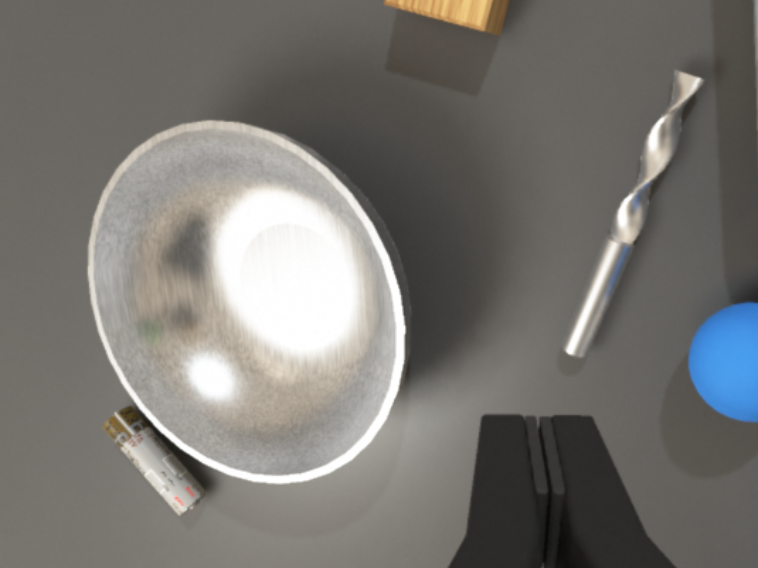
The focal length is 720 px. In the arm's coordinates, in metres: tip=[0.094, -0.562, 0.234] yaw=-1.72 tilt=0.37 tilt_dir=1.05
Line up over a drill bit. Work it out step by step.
Drill bit: at (628, 223)
Spot straight below the gripper: (667, 216)
Offset right in the image ≈ -0.014 m
Offset up in the image ≈ -0.002 m
Image right, in the arm's axes = (cos(yaw), sin(yaw)) = (cos(-1.72), sin(-1.72)) = (-0.149, -0.989)
Image up, in the arm's axes = (-sin(yaw), cos(yaw)) = (0.989, -0.149)
Move = offset right * image right + offset up * image up = -0.014 * (-0.149, -0.989) + (-0.002) * (0.989, -0.149) = (0.000, 0.014) m
New position = tip + move = (0.094, -0.562) + (0.000, 0.014) = (0.094, -0.548) m
Distance to move = sqrt(0.000^2 + 0.014^2) = 0.014 m
Lined up already (within 0.02 m)? 0.014 < 0.02, so yes
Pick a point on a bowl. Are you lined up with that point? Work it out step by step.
Bowl: at (250, 299)
Spot straight below the gripper: (667, 216)
Offset right in the image ≈ -0.191 m
Offset up in the image ≈ -0.054 m
Image right, in the arm's axes = (cos(yaw), sin(yaw)) = (cos(-1.72), sin(-1.72)) = (-0.149, -0.989)
Image up, in the arm's axes = (-sin(yaw), cos(yaw)) = (0.989, -0.149)
Move = offset right * image right + offset up * image up = -0.191 * (-0.149, -0.989) + (-0.054) * (0.989, -0.149) = (-0.025, 0.197) m
New position = tip + move = (0.094, -0.562) + (-0.025, 0.197) = (0.069, -0.365) m
Distance to move = sqrt((-0.025)^2 + 0.197^2) = 0.199 m
Lined up (within 0.02 m)? 0.199 >= 0.02, so no
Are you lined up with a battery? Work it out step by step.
Battery: at (155, 459)
Spot straight below the gripper: (667, 216)
Offset right in the image ≈ -0.253 m
Offset up in the image ≈ -0.148 m
Image right, in the arm's axes = (cos(yaw), sin(yaw)) = (cos(-1.72), sin(-1.72)) = (-0.149, -0.989)
Image up, in the arm's axes = (-sin(yaw), cos(yaw)) = (0.989, -0.149)
Move = offset right * image right + offset up * image up = -0.253 * (-0.149, -0.989) + (-0.148) * (0.989, -0.149) = (-0.109, 0.272) m
New position = tip + move = (0.094, -0.562) + (-0.109, 0.272) = (-0.015, -0.290) m
Distance to move = sqrt((-0.109)^2 + 0.272^2) = 0.293 m
Lined up (within 0.02 m)? 0.293 >= 0.02, so no
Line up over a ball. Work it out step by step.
Ball: at (753, 361)
Spot straight below the gripper: (667, 216)
Offset right in the image ≈ 0.034 m
Offset up in the image ≈ -0.039 m
Image right, in the arm's axes = (cos(yaw), sin(yaw)) = (cos(-1.72), sin(-1.72)) = (-0.149, -0.989)
Image up, in the arm's axes = (-sin(yaw), cos(yaw)) = (0.989, -0.149)
Move = offset right * image right + offset up * image up = 0.034 * (-0.149, -0.989) + (-0.039) * (0.989, -0.149) = (-0.044, -0.028) m
New position = tip + move = (0.094, -0.562) + (-0.044, -0.028) = (0.050, -0.590) m
Distance to move = sqrt((-0.044)^2 + (-0.028)^2) = 0.052 m
Lined up already (within 0.02 m)? 0.052 >= 0.02, so no
